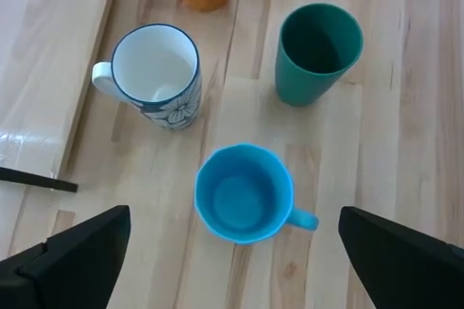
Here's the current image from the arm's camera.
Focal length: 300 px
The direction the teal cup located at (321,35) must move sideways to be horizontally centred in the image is left.
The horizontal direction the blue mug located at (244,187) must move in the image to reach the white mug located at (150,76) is left.
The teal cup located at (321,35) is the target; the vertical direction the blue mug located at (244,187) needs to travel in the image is up.
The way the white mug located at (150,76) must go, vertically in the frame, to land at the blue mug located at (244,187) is down.
